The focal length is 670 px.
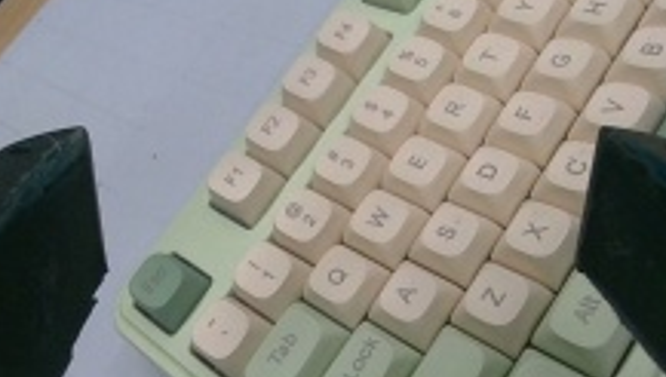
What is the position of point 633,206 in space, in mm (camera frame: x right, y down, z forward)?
(41, 3, 93)

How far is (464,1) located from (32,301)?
158 millimetres

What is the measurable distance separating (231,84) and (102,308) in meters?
0.105

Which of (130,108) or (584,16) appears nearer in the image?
(584,16)

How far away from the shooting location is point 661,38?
0.561 ft

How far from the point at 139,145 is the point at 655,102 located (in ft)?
0.658

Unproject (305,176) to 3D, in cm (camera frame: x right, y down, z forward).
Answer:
(-0.8, -0.3, 19.5)

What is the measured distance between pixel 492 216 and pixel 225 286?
76 mm

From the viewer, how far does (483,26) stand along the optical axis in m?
0.198

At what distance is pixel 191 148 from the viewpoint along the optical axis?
0.269 metres

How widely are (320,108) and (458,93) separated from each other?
1.62 inches

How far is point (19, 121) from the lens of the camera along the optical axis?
334 millimetres

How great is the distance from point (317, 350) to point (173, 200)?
0.382 ft

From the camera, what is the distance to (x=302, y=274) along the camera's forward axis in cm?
17.8

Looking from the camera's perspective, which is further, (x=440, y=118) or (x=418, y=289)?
(x=440, y=118)

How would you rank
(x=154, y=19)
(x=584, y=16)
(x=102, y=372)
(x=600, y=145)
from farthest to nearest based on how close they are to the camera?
(x=154, y=19), (x=102, y=372), (x=584, y=16), (x=600, y=145)

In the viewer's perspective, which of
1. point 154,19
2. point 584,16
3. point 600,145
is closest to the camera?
point 600,145

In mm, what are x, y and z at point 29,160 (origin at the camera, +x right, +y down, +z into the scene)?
(-42, -4, 90)

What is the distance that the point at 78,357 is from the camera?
0.235 metres

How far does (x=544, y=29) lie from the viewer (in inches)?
7.44

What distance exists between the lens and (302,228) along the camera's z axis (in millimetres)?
180

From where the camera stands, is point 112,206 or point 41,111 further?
point 41,111

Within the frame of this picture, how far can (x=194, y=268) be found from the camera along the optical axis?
0.644ft
